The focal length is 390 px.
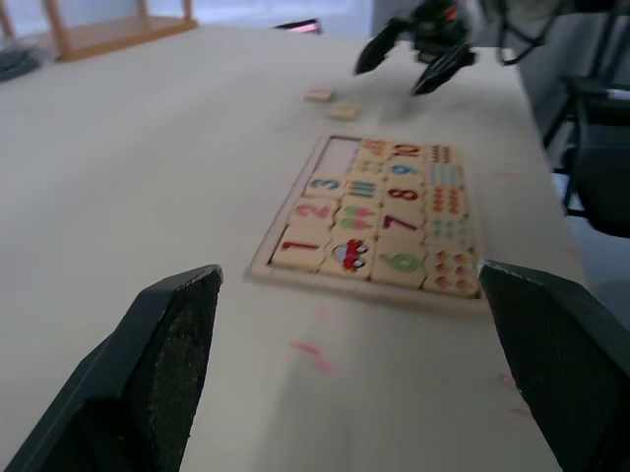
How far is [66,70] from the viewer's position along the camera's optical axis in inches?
20.57

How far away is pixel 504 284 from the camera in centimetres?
9.1

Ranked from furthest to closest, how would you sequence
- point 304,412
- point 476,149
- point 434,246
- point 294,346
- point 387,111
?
point 387,111
point 476,149
point 434,246
point 294,346
point 304,412

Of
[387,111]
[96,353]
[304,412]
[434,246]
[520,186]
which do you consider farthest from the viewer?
[387,111]

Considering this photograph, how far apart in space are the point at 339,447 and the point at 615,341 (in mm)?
107

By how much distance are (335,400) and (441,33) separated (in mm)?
383

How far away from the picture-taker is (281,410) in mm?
152

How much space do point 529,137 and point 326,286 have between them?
0.288 meters

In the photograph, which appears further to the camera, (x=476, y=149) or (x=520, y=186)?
(x=476, y=149)

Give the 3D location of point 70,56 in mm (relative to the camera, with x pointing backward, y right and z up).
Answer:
(-560, -356, 261)

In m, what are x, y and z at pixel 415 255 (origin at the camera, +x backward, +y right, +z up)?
(-0.222, 0.058, -0.011)

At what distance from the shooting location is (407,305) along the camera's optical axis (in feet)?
0.645

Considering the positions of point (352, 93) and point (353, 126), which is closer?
point (353, 126)

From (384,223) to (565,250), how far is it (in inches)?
4.42

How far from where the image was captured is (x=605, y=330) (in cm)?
6.4

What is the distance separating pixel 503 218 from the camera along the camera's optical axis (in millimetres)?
262

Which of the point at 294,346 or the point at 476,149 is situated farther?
the point at 476,149

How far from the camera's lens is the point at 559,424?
0.232 feet

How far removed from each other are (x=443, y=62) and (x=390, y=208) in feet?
0.708

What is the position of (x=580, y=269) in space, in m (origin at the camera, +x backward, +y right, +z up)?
(-0.224, 0.155, -0.020)

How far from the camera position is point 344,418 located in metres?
0.150

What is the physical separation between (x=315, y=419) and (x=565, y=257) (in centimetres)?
18.1

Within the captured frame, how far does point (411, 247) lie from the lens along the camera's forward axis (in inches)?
8.94
